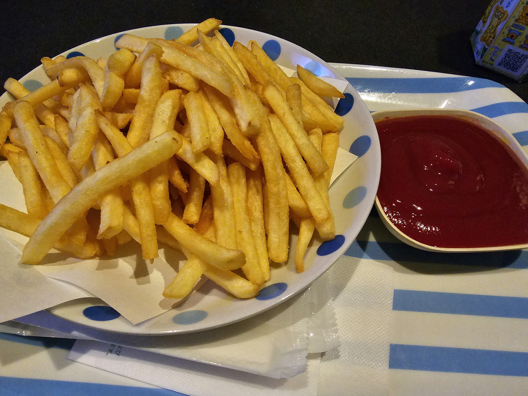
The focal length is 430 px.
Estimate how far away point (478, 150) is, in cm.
29.8
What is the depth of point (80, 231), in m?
0.220
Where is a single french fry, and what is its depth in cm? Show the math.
Pixel: (273, 187)
Edges: (256, 94), (281, 262)
Span in the image = √((281 − 256)² + (262 − 94)²) = 170 px
Physical span ≈ 9.0 cm
Distance from the camera = focal length × physical span / span in the image = 430 × 9.0 / 170 = 22.8 cm
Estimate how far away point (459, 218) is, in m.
0.272
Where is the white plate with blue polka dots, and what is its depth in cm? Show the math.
Pixel: (282, 277)
Edges: (155, 332), (342, 79)
Span in the image = √((342 − 155)² + (332 − 79)²) = 315 px
Physical span ≈ 17.9 cm
Distance from the camera = focal length × physical span / span in the image = 430 × 17.9 / 315 = 24.4 cm
